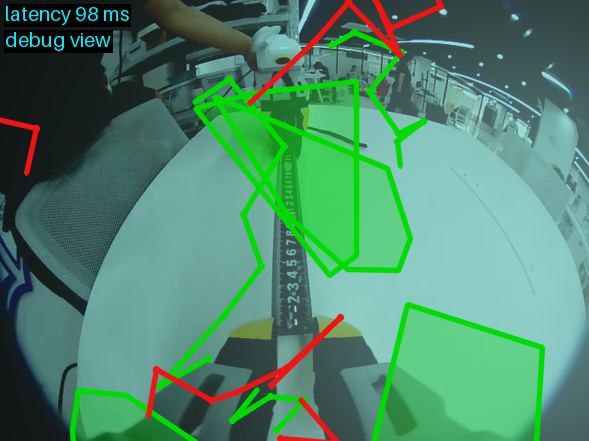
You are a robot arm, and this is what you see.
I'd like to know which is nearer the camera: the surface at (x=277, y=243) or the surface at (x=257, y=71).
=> The surface at (x=277, y=243) is closer to the camera.
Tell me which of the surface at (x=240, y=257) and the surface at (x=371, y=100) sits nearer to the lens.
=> The surface at (x=240, y=257) is nearer the lens.
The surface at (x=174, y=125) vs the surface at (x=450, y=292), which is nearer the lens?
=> The closer one is the surface at (x=450, y=292).
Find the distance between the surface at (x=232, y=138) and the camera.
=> Maybe 37.6 cm.
